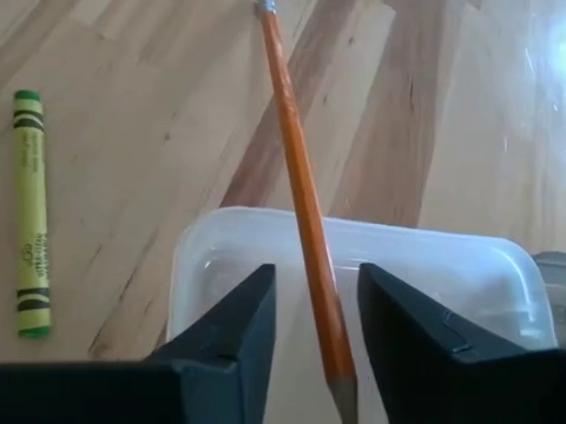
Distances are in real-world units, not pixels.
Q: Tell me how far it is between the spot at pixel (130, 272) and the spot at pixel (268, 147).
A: About 75 millimetres.
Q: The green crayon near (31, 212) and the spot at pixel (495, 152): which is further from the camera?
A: The spot at pixel (495, 152).
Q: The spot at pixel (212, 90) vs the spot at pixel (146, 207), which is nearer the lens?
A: The spot at pixel (146, 207).
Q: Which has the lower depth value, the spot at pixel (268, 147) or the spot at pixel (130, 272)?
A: The spot at pixel (130, 272).
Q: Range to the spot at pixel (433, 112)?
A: About 209 millimetres.
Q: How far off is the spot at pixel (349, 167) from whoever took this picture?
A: About 178 millimetres.
